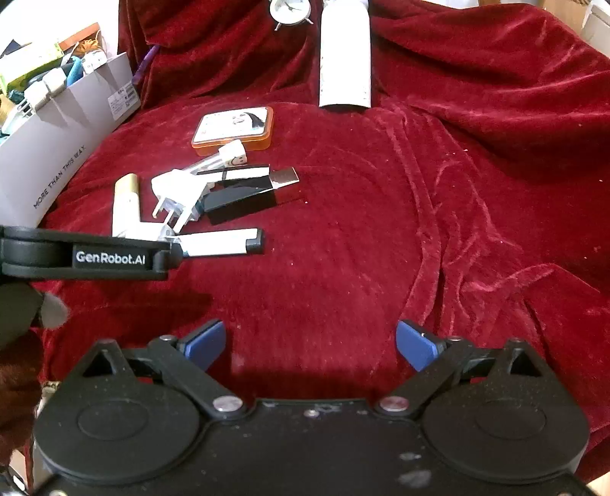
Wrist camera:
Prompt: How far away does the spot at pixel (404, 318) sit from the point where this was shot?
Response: Around 16.0 cm.

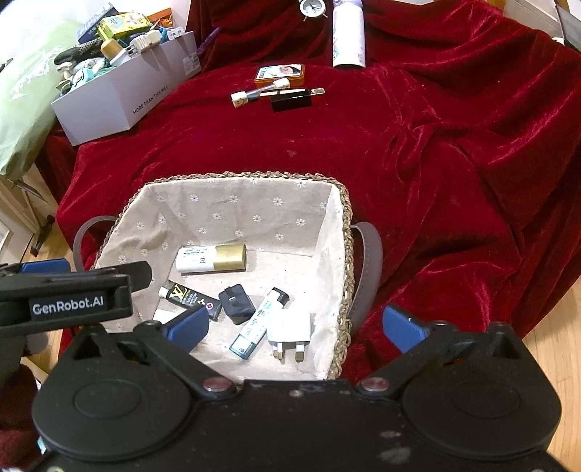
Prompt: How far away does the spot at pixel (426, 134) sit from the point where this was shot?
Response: Around 25.8 cm.

